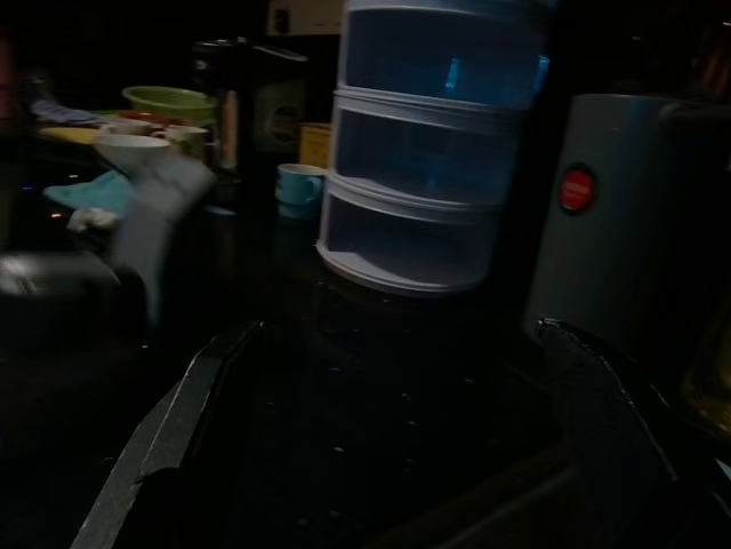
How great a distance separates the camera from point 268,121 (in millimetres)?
745

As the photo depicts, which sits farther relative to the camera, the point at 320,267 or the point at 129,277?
the point at 320,267

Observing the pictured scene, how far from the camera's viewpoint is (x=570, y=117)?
1.329 feet

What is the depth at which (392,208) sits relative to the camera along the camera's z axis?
0.492 metres

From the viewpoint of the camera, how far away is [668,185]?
35.7 cm

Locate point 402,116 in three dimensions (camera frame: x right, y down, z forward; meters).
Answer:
(0.038, -0.153, 0.474)

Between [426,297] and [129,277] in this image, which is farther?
[426,297]

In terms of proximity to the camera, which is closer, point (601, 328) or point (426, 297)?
point (601, 328)

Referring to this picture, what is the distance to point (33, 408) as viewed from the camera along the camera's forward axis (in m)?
0.281

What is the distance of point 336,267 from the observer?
0.546 meters

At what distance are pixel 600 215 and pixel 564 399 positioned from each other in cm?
33.2

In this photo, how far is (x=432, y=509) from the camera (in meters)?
0.261

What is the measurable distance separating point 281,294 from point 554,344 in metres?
0.406

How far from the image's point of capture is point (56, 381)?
0.304m

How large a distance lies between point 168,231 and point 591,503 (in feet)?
0.910

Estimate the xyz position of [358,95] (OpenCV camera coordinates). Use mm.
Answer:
(-8, -181, 493)

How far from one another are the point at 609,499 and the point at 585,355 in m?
0.025

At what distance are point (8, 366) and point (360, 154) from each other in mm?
418

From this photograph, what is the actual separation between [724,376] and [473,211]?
0.261 metres

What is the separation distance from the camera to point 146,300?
11.46 inches

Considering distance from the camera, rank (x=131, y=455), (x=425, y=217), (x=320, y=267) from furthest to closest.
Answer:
1. (x=320, y=267)
2. (x=425, y=217)
3. (x=131, y=455)

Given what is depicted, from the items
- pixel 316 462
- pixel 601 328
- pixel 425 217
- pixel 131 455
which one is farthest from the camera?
pixel 425 217

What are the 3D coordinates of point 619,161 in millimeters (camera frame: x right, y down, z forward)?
(202, -81, 365)
